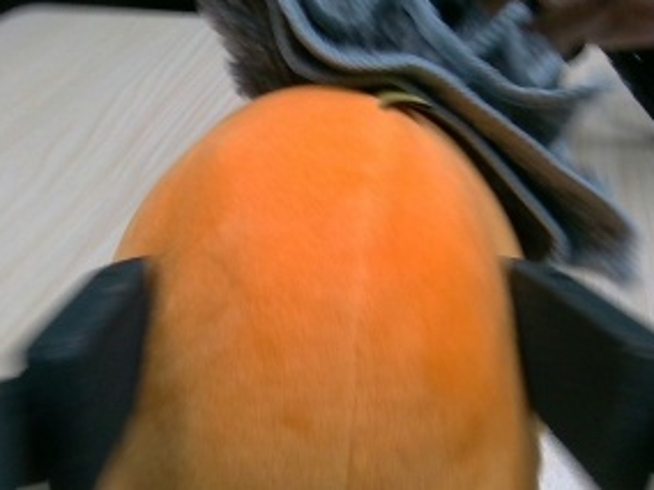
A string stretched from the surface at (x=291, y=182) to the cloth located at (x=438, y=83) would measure six centimetres.
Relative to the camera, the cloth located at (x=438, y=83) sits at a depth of thirteen centimetres.
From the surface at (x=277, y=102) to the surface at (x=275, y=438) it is six centimetres.
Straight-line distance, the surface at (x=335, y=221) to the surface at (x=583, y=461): five centimetres.
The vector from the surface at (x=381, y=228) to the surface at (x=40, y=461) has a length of six centimetres.
